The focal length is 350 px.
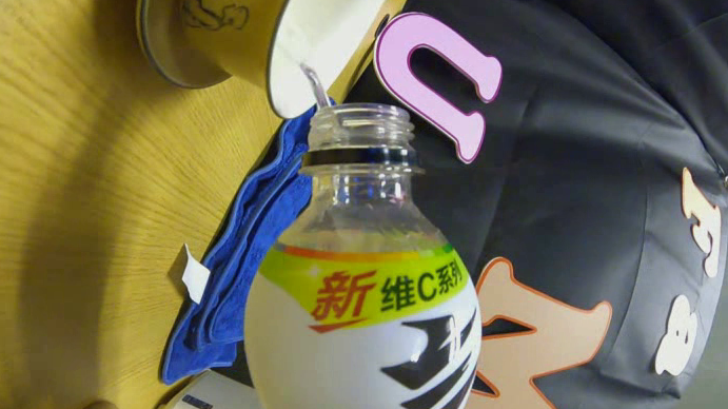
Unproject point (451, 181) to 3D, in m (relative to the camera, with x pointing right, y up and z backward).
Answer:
(0.140, 0.044, -0.533)

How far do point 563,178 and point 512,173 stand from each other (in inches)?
3.80

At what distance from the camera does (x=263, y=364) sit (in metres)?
0.06

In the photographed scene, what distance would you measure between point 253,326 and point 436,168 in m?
0.50

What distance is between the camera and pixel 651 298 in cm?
51.0

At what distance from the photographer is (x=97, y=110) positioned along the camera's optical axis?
9.6cm

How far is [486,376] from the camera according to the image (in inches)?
19.70

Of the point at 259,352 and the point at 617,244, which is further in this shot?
the point at 617,244

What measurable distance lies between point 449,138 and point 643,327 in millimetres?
622

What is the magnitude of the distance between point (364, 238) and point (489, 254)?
52.5 cm

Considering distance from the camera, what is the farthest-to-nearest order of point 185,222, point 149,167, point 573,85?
point 573,85 → point 185,222 → point 149,167

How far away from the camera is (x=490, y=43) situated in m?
0.51

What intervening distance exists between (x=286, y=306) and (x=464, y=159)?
50.7 centimetres

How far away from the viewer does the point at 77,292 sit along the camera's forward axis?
11.8 cm

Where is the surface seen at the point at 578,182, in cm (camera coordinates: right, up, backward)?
(37.1, 5.6, -50.8)

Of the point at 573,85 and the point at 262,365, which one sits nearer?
the point at 262,365

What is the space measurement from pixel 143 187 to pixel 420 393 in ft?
0.56

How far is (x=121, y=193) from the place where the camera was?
0.441 feet

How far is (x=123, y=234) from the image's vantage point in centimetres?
14.9

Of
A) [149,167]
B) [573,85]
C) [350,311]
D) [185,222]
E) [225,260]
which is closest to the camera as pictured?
[350,311]

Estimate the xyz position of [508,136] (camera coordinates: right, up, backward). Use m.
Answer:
(0.234, 0.133, -0.516)

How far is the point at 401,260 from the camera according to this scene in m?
0.06

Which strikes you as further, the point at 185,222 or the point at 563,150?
the point at 563,150
